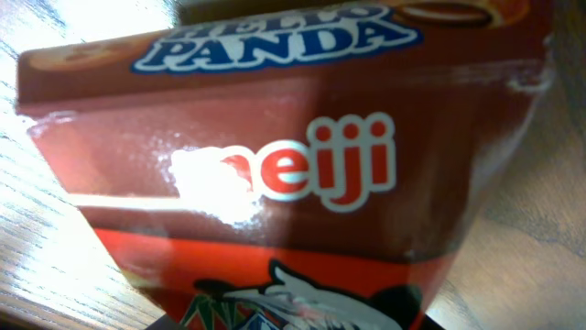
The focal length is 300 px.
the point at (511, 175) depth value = 10.2 cm
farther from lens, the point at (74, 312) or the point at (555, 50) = the point at (74, 312)
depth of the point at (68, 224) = 10.2 cm
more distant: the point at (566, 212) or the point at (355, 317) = the point at (566, 212)
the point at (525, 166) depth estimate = 10.1 cm
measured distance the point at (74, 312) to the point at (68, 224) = 5.2 cm
